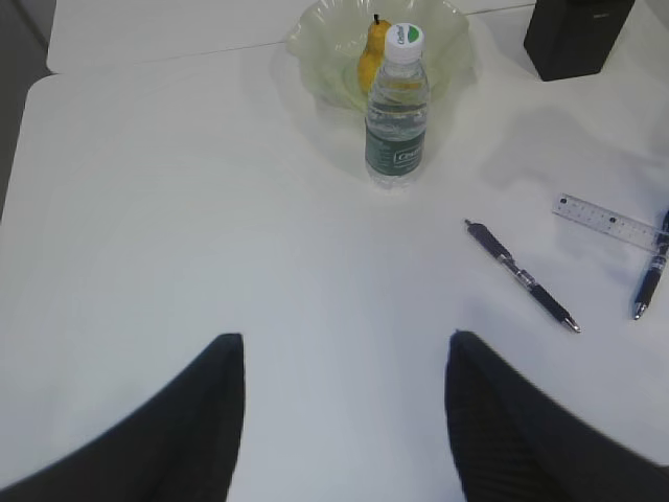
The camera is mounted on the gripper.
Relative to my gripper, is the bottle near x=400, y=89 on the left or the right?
Right, judging by the image.
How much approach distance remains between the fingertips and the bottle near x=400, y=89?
Estimated 0.363 m.
